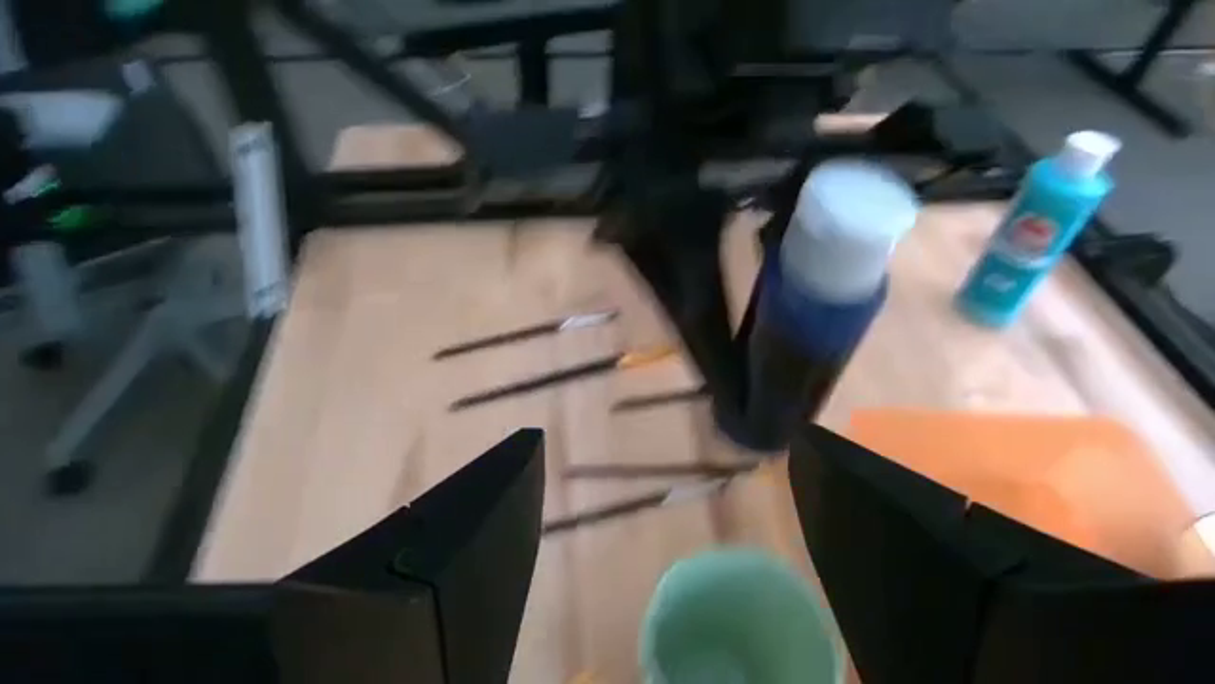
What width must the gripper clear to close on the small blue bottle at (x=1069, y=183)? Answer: about 5 centimetres
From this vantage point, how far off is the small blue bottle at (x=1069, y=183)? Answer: about 43 centimetres
